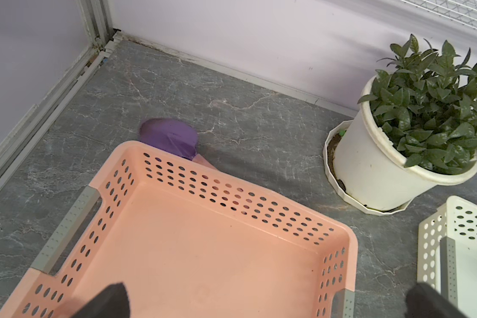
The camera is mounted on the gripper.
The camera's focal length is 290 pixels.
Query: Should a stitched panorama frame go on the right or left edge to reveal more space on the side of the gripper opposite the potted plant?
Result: left
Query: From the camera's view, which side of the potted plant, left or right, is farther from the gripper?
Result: right
